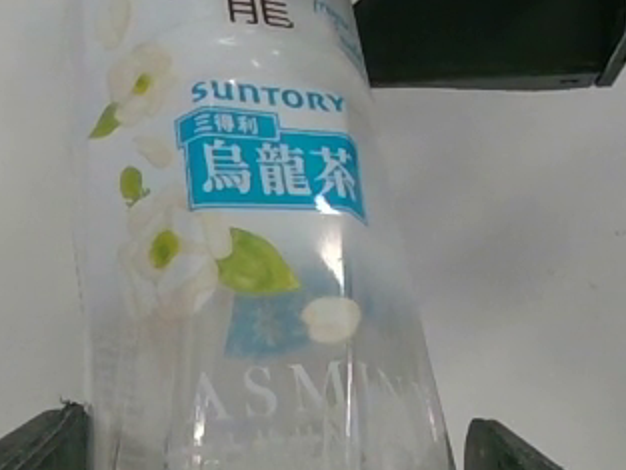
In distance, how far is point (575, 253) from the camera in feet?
1.692

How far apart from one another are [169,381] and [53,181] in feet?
1.030

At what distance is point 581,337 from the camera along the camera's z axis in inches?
19.29

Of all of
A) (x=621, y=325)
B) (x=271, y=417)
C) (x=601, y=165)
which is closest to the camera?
(x=271, y=417)

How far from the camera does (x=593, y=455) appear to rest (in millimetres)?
458

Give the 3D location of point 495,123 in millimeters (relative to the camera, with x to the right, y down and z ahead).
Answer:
(110, -67, 538)

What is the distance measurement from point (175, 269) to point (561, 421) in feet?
1.233

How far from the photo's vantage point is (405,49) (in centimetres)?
24.7

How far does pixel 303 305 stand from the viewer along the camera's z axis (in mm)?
129

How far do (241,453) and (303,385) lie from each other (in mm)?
13

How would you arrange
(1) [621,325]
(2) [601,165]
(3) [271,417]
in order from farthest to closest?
(2) [601,165] → (1) [621,325] → (3) [271,417]

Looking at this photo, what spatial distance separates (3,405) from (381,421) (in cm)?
28.1

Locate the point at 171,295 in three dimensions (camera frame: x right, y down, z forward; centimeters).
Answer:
(-2.1, 0.9, 13.0)

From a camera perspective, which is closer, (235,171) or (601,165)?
(235,171)

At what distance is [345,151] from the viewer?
0.145 m

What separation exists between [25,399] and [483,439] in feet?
0.926

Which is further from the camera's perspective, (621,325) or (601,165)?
(601,165)

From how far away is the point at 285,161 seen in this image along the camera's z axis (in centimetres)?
13.9

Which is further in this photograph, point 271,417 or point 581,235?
point 581,235

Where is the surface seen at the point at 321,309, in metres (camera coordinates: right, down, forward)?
(0.001, 0.011, 0.129)

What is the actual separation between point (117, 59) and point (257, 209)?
0.147 ft

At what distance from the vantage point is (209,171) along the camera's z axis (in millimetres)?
137

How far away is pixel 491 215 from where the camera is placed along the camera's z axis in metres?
0.505
